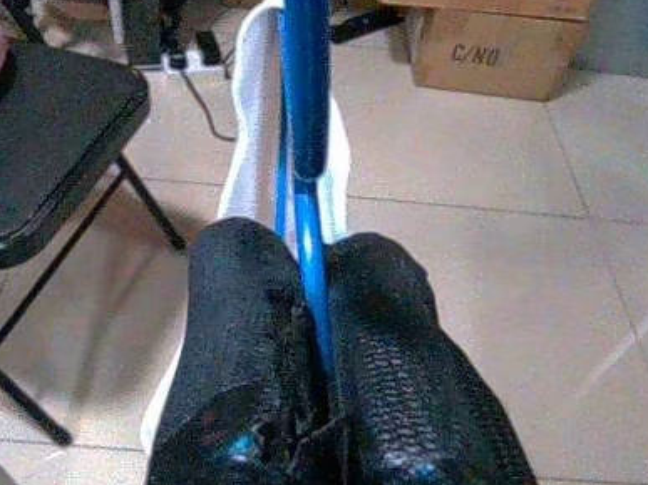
The distance from the camera to the point at column 109, row 281 is 109.5 centimetres.
The distance from the camera to the point at column 153, row 479 comes out to 6.1 centimetres.
Of the point at column 121, row 97 and the point at column 191, row 340, nearest the camera position is the point at column 191, row 340.
From where the picture was taken, the point at column 7, row 360 is about 98.8 centimetres away.
In this image, the depth of the point at column 66, row 142 is roughly 81.0 centimetres.
